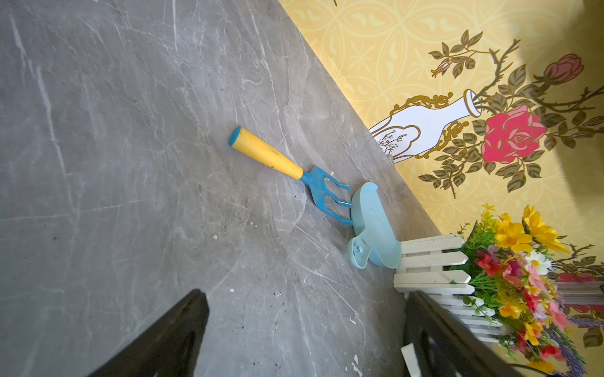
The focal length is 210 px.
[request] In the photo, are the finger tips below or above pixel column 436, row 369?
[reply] Above.
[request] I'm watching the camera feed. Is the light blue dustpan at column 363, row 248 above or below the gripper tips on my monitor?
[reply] Above.
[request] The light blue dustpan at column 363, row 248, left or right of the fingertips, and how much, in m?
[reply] Right 0.089 m.
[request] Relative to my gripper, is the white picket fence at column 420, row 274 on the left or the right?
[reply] Right.
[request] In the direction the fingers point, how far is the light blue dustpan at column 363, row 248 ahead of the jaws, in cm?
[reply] 17.4 cm.
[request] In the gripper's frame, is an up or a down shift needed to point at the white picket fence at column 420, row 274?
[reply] Down.
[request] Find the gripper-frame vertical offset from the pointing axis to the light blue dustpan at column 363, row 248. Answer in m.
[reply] Down 0.132 m.
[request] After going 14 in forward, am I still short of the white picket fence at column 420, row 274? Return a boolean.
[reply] False
